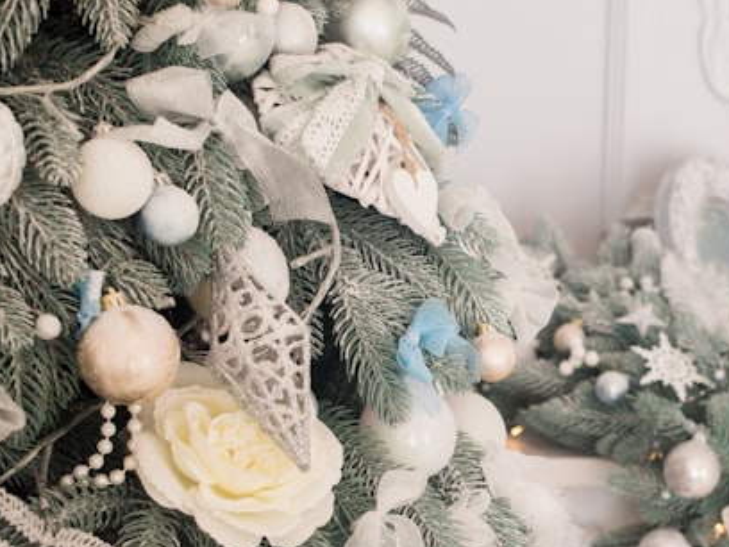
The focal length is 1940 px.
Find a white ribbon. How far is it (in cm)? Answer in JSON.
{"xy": [240, 133], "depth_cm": 107.8}
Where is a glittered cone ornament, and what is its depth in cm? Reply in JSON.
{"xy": [263, 354], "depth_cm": 106.6}
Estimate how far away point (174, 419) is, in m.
1.067
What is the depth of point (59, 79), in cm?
105.4
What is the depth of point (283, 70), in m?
1.119
